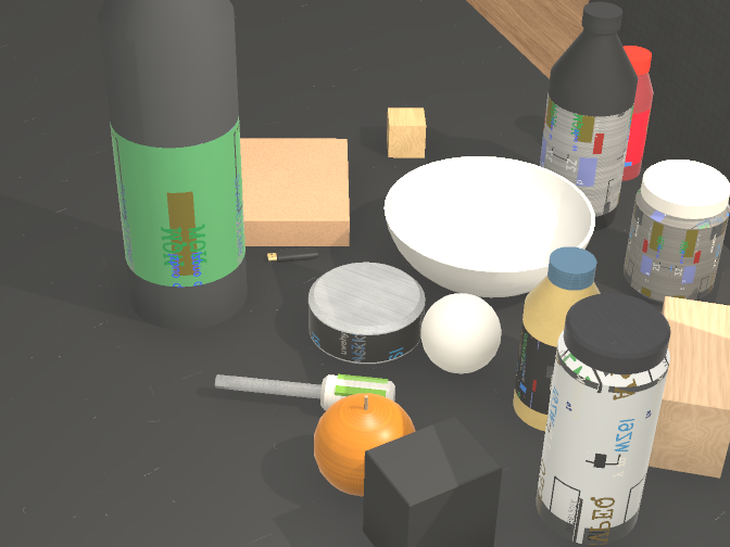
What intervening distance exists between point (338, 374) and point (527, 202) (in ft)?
0.872

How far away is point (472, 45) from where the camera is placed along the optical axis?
4.361 ft

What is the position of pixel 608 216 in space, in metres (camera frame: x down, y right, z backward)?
(-0.048, 0.203, -1.049)

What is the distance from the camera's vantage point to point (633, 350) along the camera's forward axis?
2.243 feet

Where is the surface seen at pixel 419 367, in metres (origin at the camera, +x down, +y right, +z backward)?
(0.067, 0.039, -0.905)

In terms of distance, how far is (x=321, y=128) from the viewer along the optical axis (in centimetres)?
118.0

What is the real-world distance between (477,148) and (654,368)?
0.493 m

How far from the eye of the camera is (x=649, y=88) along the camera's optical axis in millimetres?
1073

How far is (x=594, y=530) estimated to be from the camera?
0.756 meters

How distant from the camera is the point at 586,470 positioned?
0.730 metres

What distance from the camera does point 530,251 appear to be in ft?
3.332

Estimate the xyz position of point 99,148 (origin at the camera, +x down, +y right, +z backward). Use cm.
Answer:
(-11.3, -23.9, -114.4)

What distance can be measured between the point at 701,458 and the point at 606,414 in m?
0.144

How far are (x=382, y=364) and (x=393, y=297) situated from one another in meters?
0.048

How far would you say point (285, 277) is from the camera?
990 mm

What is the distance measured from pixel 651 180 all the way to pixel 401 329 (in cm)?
22.1

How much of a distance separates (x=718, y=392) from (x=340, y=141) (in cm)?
44.1

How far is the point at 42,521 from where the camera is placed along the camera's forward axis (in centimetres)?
78.2
